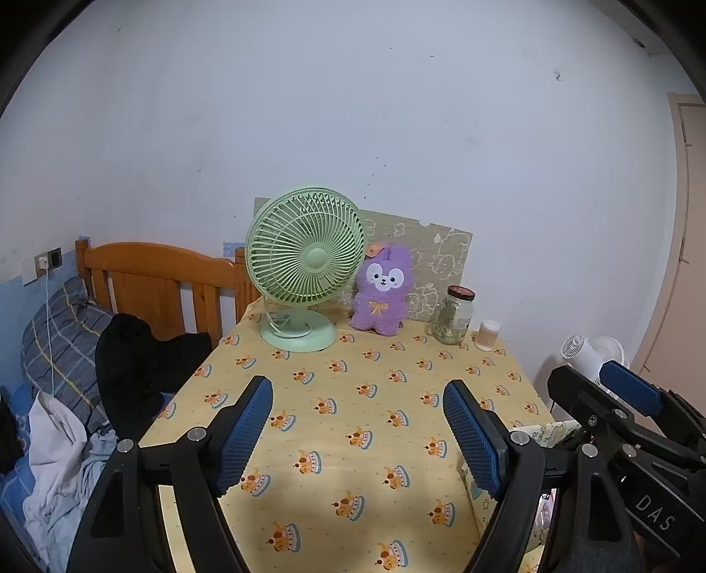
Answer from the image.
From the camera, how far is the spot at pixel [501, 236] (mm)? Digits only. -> 664
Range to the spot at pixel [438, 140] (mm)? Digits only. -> 577
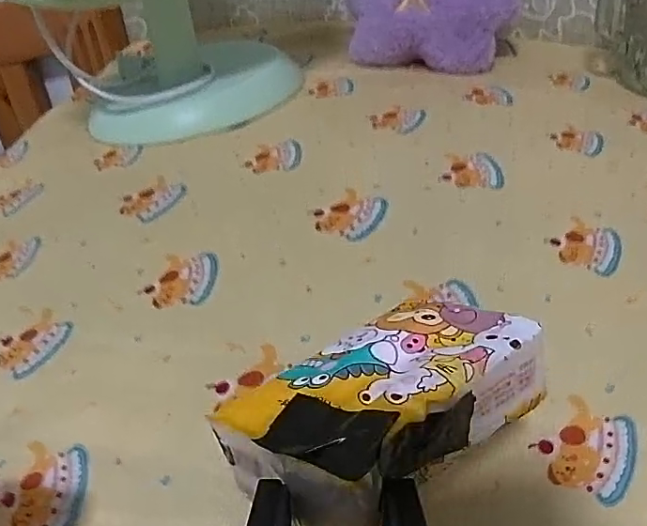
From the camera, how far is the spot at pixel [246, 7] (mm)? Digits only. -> 558
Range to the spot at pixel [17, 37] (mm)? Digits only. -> 593
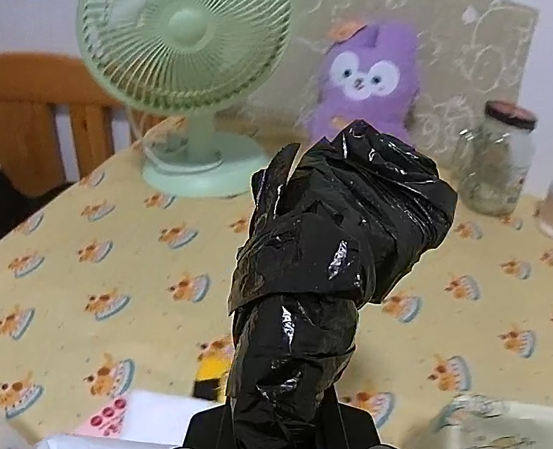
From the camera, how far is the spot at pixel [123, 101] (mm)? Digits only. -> 422
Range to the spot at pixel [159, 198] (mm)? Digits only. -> 510
